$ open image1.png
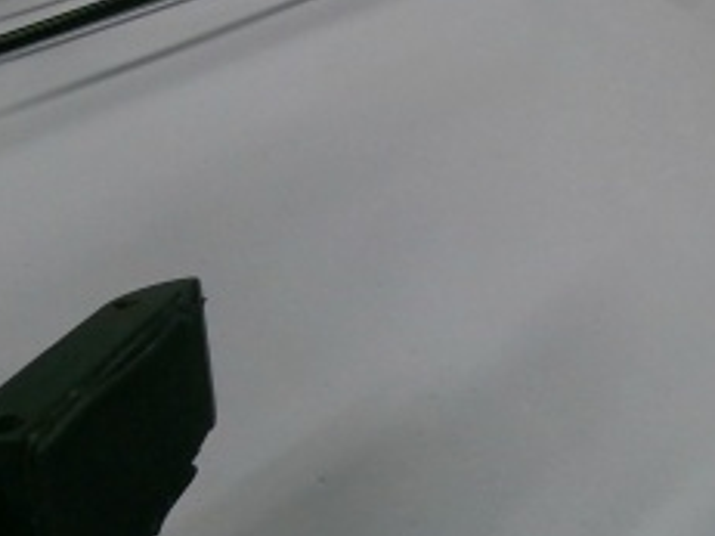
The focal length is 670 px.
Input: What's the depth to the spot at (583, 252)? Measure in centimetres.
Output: 16.3 centimeters
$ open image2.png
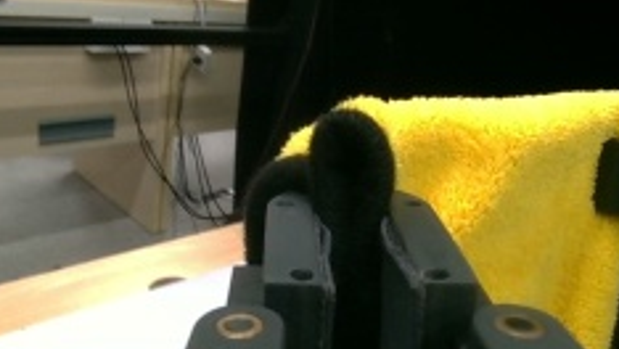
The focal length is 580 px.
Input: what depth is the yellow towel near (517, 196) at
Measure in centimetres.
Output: 15.9 centimeters
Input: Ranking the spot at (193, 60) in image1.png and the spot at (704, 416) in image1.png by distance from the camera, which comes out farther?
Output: The spot at (193, 60) in image1.png
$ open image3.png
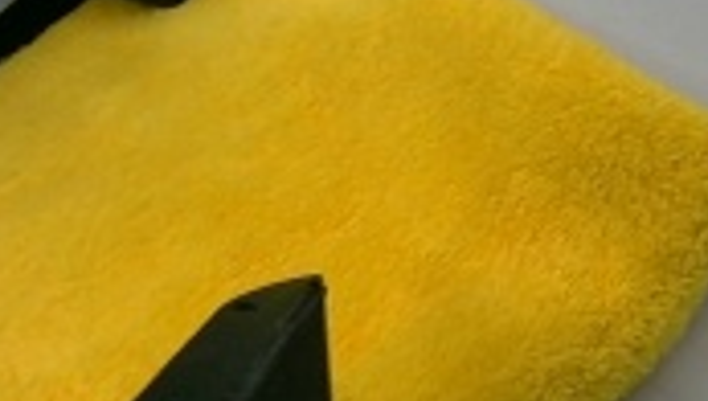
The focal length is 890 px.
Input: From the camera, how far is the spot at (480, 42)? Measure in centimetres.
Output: 15.7 centimeters
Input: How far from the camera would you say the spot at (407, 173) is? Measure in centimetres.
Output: 15.3 centimeters
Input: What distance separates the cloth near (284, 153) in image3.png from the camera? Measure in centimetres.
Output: 16.5 centimeters
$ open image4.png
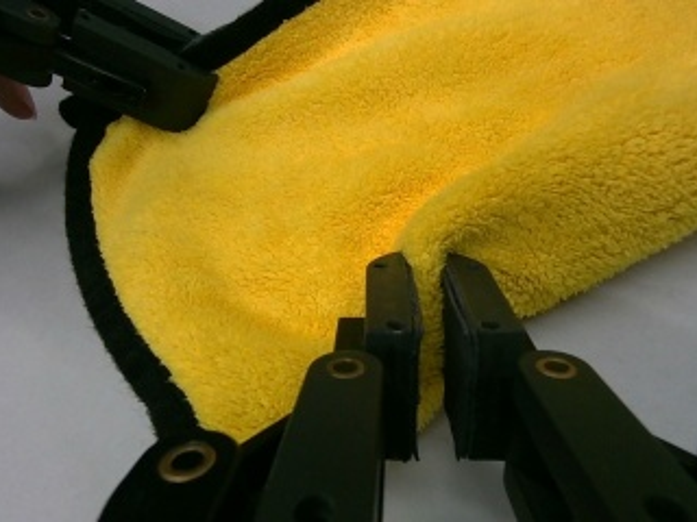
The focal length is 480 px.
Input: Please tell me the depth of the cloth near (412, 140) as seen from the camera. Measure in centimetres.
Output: 12.0 centimeters
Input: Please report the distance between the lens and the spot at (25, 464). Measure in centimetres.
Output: 13.4 centimeters
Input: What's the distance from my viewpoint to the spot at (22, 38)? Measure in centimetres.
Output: 13.1 centimeters
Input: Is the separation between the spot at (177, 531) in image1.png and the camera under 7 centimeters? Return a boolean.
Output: False
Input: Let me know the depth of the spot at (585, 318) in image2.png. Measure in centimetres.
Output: 18.7 centimeters
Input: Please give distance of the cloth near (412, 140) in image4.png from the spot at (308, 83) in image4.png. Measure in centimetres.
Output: 4.6 centimeters
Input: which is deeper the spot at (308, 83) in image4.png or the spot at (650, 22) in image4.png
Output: The spot at (308, 83) in image4.png
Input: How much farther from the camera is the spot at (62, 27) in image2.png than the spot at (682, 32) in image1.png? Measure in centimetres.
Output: 85.6 centimeters
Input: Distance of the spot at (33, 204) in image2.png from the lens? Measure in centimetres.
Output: 186.8 centimeters
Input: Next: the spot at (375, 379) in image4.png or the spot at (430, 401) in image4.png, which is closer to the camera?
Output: The spot at (375, 379) in image4.png
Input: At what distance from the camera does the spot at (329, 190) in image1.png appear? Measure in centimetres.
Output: 17.5 centimeters
